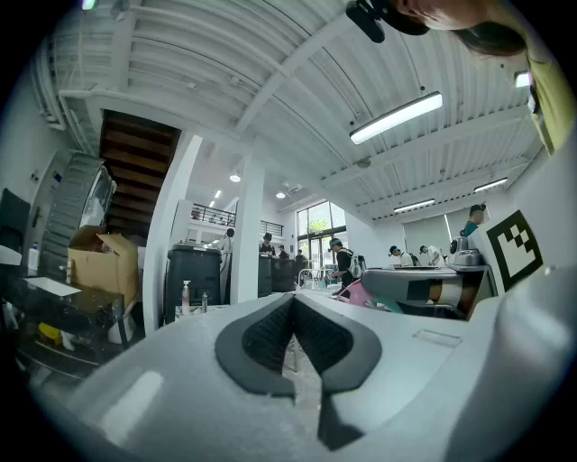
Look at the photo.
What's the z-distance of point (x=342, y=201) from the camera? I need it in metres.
3.15 m.
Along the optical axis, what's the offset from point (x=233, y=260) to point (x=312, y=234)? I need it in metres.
5.20 m.
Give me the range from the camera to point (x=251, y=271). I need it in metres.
1.29 m.
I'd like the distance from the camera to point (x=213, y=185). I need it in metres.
5.87 m.
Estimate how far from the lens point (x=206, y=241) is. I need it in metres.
5.27 m.
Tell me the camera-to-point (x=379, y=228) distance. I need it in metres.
4.89 m.
